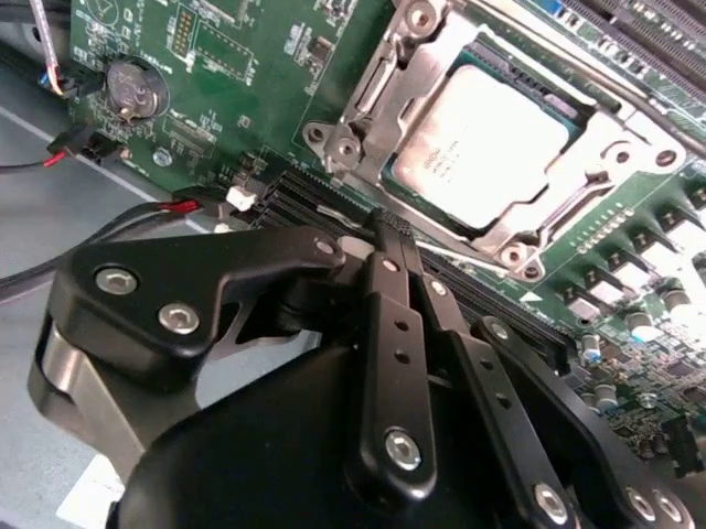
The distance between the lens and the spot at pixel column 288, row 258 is 10.4 cm.
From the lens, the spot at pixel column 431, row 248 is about 16.9 cm away.
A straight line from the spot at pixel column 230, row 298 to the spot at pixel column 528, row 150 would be 9.6 cm long.
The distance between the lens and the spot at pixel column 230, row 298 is 9.2 cm.
